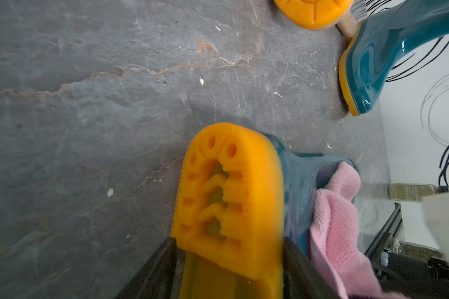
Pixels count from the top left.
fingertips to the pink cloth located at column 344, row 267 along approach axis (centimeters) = 2.8
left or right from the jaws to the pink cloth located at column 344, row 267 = right
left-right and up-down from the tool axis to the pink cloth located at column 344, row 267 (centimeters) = 10.1 right, 7.1 down
